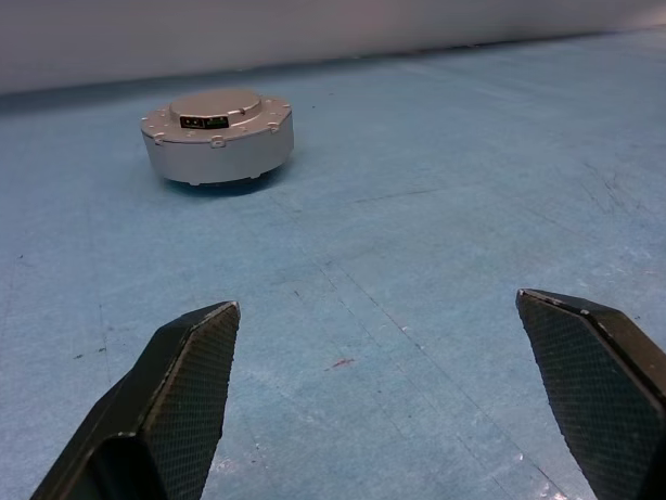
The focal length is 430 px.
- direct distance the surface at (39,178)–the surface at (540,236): 12.3 in
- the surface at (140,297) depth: 7.4 in
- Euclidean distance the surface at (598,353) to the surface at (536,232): 6.6 in
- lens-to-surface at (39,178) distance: 11.1 in
